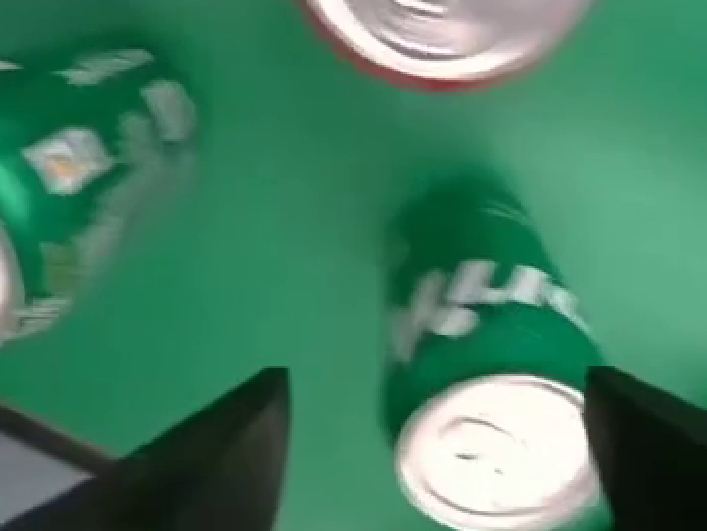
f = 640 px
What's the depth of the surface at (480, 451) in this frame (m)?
0.162 m
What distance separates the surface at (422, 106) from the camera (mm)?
245 mm
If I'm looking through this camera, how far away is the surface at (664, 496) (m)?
0.079 m
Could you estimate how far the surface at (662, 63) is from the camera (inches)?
9.1 in
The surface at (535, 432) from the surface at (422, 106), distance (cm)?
13.6 cm
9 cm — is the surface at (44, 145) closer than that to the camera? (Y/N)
N
